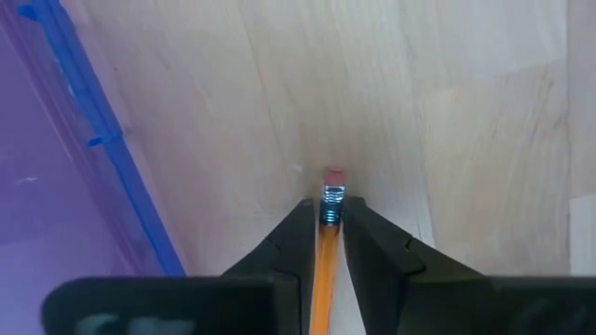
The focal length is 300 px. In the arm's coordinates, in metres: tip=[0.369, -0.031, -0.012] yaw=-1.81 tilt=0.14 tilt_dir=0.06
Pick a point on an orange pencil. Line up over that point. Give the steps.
Orange pencil: at (325, 265)
Spot straight below the gripper: (326, 218)
Gap right in the picture ≈ 0.000 m
Gap up in the picture ≈ -0.016 m
Picture right, in the arm's axes = (cos(yaw), sin(yaw)) = (cos(-1.81), sin(-1.81)) = (-0.237, -0.972)
Picture up, in the arm's axes = (-sin(yaw), cos(yaw)) = (0.972, -0.237)
Move = gap right × picture right + gap up × picture up = 0.000 × (-0.237, -0.972) + (-0.016) × (0.972, -0.237) = (-0.016, 0.004) m
Goal = tip + move = (0.369, -0.031) + (-0.016, 0.004) = (0.353, -0.027) m
Length of the move = √((-0.016)² + 0.004²) = 0.016 m
Lined up to begin with (within 0.02 m)? 0.016 < 0.02, so yes
